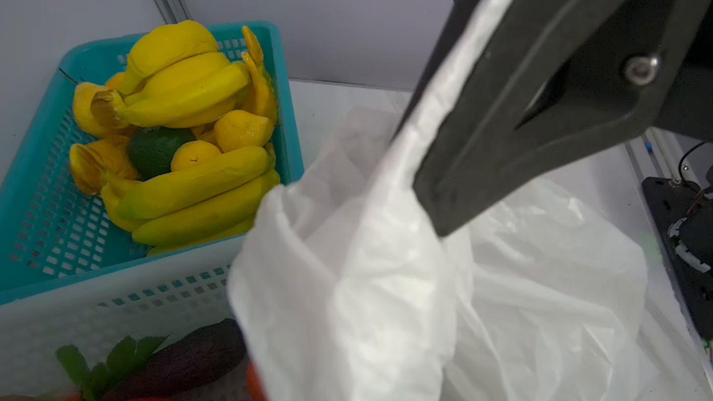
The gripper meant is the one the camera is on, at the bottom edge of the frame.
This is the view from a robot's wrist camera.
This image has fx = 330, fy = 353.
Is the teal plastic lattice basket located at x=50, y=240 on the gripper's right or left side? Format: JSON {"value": "left"}
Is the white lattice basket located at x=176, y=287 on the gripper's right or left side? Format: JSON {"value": "left"}
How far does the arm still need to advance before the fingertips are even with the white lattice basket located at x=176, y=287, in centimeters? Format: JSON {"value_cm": 14.8}
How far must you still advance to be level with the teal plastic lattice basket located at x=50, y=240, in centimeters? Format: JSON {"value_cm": 20.6}
